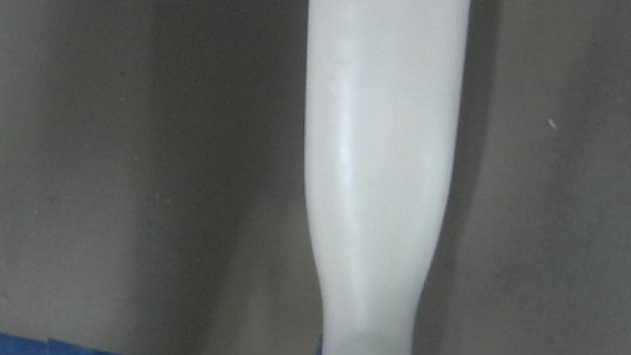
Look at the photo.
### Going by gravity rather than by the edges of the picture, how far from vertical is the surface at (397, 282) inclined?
~67°.

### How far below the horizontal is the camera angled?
~81°.

